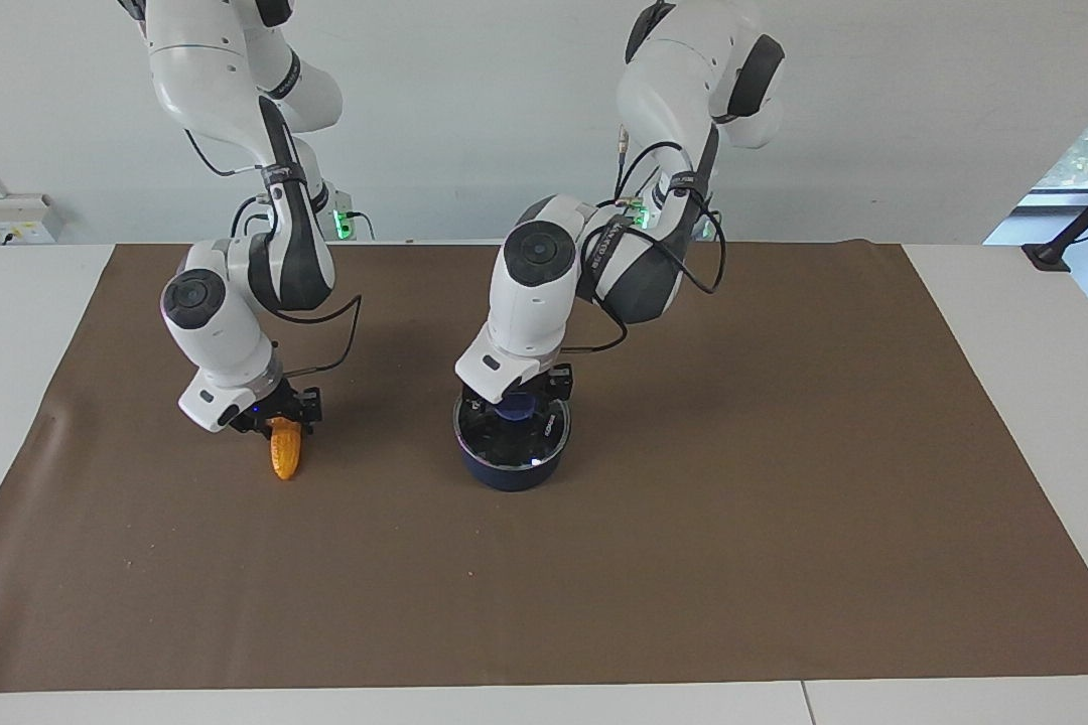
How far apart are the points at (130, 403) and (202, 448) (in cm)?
16.2
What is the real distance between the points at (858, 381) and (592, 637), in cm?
64.8
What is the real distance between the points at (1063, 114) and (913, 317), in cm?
121.9
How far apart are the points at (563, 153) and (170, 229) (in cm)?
125.8
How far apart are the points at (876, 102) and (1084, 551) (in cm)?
131.9
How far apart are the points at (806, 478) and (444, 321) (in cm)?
64.9
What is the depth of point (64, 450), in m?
0.951
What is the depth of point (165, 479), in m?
0.933
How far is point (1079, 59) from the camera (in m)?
1.653
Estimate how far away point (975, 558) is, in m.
0.892
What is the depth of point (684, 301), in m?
1.163
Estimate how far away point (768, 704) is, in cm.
77.2
